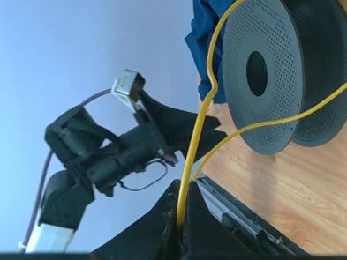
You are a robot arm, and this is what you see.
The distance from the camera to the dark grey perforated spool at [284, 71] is 15.4 inches.
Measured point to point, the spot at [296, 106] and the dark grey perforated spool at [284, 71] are 1.5 inches apart.
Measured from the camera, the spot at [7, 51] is 32.9 inches away.
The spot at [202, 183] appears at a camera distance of 36.7 inches.
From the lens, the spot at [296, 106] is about 15.0 inches away.
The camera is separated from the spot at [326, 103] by 15.5 inches.
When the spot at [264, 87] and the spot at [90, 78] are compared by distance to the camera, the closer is the spot at [264, 87].
